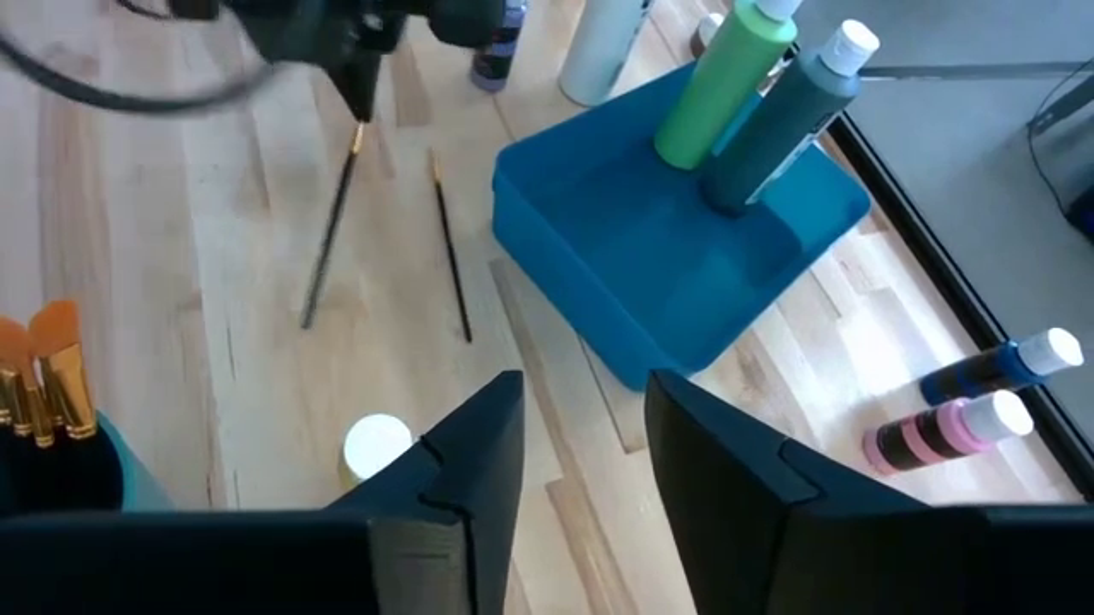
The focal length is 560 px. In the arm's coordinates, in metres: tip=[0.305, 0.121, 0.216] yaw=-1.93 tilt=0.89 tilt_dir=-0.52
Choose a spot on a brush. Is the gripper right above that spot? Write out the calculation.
Brush: pixel (435, 163)
Spot straight below the gripper: (481, 535)
Error right in the image ≈ -0.051 m
Error up in the image ≈ 0.260 m
Image right, in the arm's axes = (cos(yaw), sin(yaw)) = (cos(-1.93), sin(-1.93)) = (-0.352, -0.936)
Image up, in the arm's axes = (-sin(yaw), cos(yaw)) = (0.936, -0.352)
Move = error right * image right + error up * image up = -0.051 * (-0.352, -0.936) + 0.260 * (0.936, -0.352) = (0.261, -0.044) m
Goal = tip + move = (0.305, 0.121) + (0.261, -0.044) = (0.566, 0.077) m
Distance to move = sqrt(0.261^2 + (-0.044)^2) = 0.265 m
Lined up (within 0.02 m)? 0.265 >= 0.02, so no
